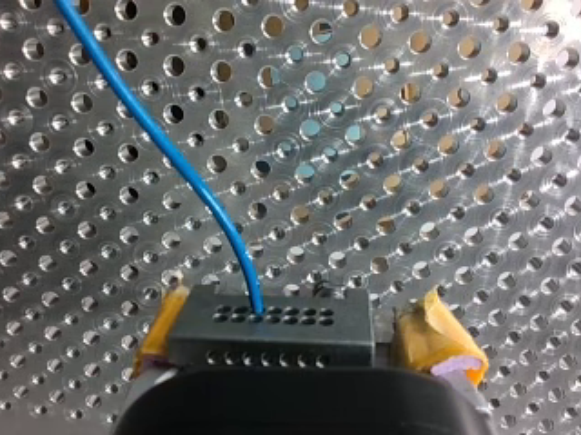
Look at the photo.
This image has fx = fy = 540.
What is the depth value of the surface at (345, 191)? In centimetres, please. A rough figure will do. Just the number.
25
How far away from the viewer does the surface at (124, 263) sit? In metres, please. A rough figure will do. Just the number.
0.27
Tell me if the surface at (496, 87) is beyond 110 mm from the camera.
yep
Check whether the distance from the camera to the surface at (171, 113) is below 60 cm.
yep
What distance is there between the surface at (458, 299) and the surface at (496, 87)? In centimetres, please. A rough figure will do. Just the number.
10
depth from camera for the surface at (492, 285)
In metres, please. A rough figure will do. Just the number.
0.26
